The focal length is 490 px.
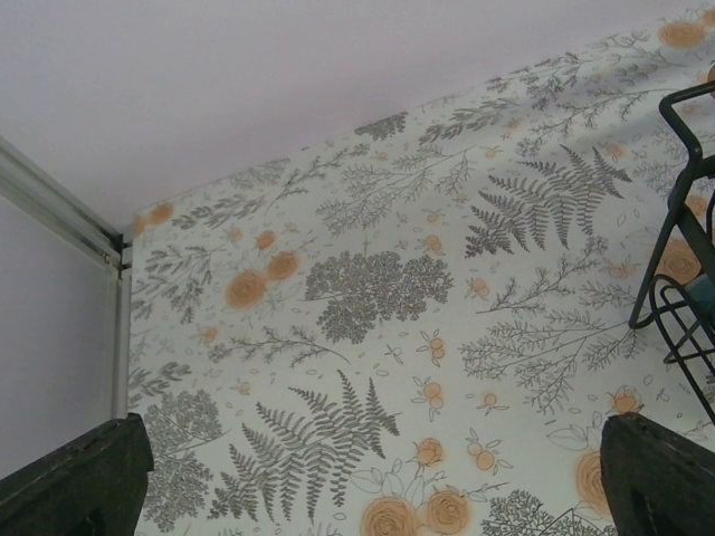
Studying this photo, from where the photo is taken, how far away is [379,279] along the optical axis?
0.42 metres

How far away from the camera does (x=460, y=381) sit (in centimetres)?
36.2

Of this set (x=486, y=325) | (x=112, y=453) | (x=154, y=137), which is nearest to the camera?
(x=112, y=453)

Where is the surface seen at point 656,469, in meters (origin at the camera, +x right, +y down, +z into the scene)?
(0.047, 0.032, 0.075)

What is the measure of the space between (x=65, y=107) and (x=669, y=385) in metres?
0.53

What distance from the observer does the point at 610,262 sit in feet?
1.24

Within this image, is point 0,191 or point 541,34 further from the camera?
point 541,34

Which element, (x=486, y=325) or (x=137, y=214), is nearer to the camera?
(x=486, y=325)

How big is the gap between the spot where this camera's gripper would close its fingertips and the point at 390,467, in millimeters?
273

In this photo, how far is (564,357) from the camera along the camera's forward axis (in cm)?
35.1

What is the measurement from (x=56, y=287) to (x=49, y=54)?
212 mm

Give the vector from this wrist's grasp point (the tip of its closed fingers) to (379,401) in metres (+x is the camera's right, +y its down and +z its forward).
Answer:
(0.014, 0.068, 0.275)

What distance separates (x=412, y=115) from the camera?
51.0 centimetres

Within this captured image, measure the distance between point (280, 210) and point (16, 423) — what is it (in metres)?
0.28

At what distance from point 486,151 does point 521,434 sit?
26.2 cm

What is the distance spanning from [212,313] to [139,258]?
0.405ft

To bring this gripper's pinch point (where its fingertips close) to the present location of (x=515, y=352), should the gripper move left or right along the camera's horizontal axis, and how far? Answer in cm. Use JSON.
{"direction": "right", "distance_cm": 11.6}

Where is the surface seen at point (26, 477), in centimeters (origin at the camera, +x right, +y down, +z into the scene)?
(-4.7, 3.0, 6.8)

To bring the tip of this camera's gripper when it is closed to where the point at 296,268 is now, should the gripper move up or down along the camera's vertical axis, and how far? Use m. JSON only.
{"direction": "up", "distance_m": 0.034}

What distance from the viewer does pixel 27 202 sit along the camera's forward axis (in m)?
0.46

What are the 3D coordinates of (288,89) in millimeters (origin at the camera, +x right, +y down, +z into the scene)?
(-66, -172, 466)

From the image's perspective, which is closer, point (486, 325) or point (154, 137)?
point (486, 325)

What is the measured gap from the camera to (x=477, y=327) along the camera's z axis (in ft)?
1.24

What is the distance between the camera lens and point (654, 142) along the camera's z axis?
419 mm

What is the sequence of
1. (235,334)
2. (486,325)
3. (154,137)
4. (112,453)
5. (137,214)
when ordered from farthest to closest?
(137,214) > (154,137) > (235,334) > (486,325) > (112,453)

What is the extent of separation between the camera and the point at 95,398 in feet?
1.54

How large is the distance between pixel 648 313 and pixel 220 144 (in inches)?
16.43
